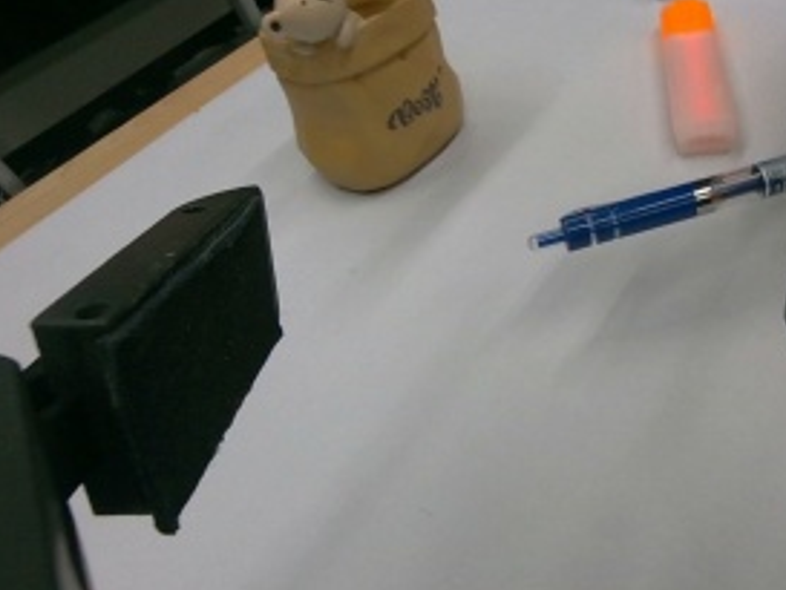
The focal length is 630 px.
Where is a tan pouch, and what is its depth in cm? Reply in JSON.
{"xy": [369, 82], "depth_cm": 26.6}
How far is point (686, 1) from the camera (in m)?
0.329
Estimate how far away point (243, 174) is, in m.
0.342
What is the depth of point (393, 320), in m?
0.241
